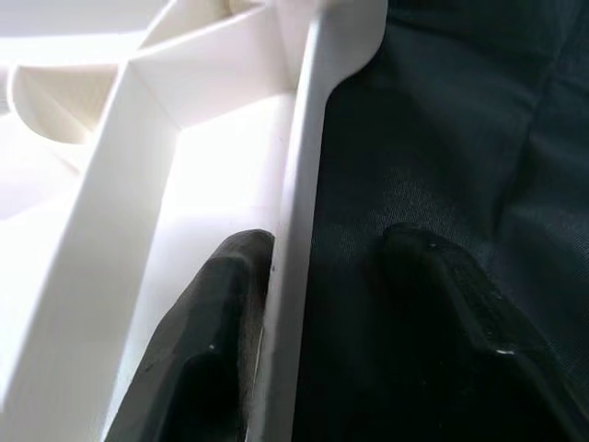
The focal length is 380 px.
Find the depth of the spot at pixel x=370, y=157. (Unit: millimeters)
about 119 mm

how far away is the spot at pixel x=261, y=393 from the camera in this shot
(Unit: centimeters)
about 6.5 cm

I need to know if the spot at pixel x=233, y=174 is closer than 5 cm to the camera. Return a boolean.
false

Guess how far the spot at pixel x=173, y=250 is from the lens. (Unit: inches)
about 5.0 in

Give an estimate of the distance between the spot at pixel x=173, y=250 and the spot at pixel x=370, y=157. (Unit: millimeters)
about 72 mm

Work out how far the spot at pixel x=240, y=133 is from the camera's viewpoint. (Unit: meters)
about 0.140 m

